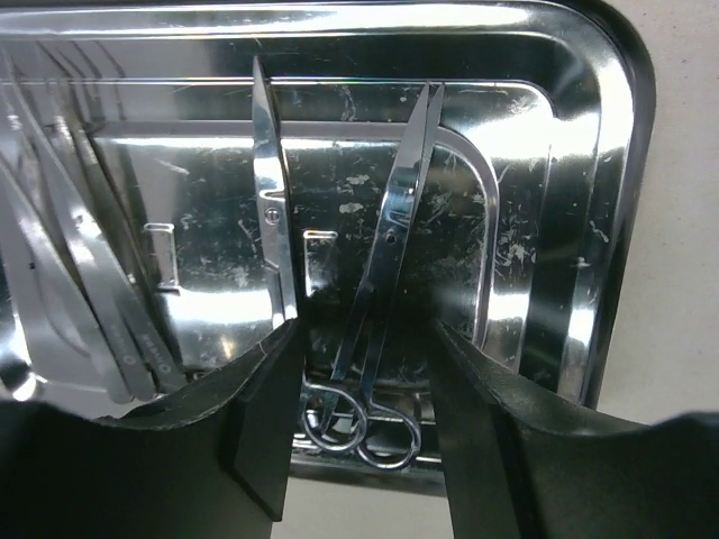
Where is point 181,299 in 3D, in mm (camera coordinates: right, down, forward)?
(-70, 8, 164)

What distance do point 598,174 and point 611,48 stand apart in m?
0.03

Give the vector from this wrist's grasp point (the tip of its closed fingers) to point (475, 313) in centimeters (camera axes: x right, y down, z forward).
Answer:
(3.8, -0.5, 0.1)

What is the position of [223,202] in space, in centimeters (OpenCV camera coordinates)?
(-5.0, -2.5, 15.1)

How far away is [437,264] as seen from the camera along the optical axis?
0.15 m

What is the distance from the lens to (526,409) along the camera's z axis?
0.241 ft

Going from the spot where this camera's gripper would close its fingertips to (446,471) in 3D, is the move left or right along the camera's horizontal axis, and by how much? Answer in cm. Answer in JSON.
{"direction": "right", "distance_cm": 2.2}

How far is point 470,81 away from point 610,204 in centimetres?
5.6

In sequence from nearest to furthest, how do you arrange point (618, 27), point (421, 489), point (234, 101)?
point (618, 27) < point (234, 101) < point (421, 489)

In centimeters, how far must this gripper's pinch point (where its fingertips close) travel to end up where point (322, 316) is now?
1.8

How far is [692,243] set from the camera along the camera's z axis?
0.13 metres

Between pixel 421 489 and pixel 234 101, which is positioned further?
pixel 421 489

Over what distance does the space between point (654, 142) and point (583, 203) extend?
26 millimetres

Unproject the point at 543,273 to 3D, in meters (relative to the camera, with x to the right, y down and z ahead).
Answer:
(0.057, -0.001, 0.144)

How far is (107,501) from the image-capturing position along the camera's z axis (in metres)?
0.04

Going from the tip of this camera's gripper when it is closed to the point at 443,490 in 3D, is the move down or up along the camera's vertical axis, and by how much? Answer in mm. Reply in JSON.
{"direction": "down", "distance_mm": 65}

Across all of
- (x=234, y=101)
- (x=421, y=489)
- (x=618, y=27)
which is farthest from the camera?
(x=421, y=489)

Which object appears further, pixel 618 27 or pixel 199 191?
pixel 199 191

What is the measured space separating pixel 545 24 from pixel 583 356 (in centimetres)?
10.2

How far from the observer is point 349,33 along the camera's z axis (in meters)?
0.13

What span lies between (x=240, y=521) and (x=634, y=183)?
0.13m

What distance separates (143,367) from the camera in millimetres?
174

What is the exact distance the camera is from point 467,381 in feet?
0.30

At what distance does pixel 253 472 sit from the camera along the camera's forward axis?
0.08 m

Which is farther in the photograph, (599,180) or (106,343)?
(106,343)

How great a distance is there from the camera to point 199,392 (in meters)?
0.08

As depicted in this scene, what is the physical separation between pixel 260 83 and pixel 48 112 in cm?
7.7
